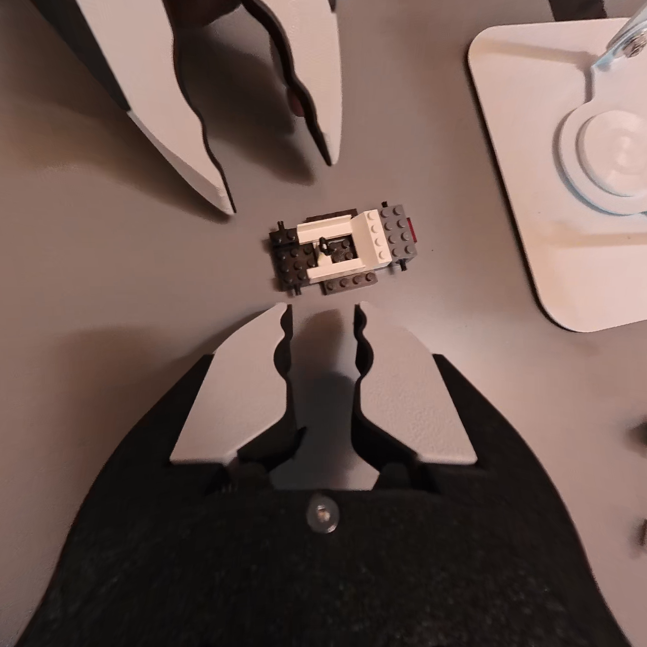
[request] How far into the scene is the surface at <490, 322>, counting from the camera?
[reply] 172 millimeters
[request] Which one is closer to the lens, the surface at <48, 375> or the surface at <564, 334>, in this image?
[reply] the surface at <48, 375>
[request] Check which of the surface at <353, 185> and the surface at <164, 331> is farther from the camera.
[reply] the surface at <353, 185>
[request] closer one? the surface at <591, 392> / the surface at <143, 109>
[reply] the surface at <143, 109>
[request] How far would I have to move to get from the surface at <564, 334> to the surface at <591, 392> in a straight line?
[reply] 40 millimeters
